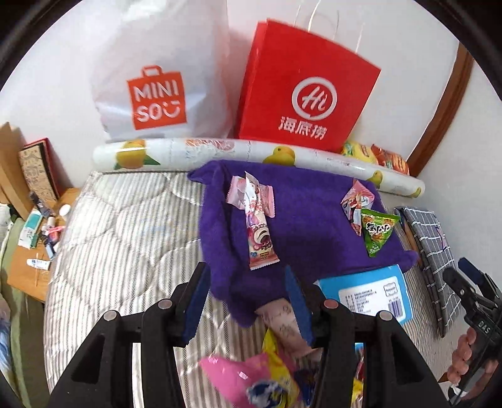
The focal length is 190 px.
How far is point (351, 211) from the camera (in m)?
0.303
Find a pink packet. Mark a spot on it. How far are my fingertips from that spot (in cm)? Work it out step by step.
Where the fingertips would meet: pixel (247, 268), depth ~ 13.1 cm
Pink packet: pixel (262, 255), depth ~ 23.4 cm
Ahead = object depth - fingertip depth = 23.4 - 13.1 = 10.3 cm
Right of the fingertips ~ 1.8 cm
Down from the fingertips ~ 1.1 cm
Distance = sqrt(ahead**2 + right**2 + down**2) = sqrt(10.3**2 + 1.8**2 + 1.1**2) = 10.5 cm
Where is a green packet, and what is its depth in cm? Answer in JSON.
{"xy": [377, 224], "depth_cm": 26.7}
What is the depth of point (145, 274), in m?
0.202
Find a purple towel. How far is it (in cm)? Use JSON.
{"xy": [314, 238], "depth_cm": 28.0}
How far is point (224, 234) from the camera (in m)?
0.219
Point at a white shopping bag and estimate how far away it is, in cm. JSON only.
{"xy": [157, 77], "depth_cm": 19.0}
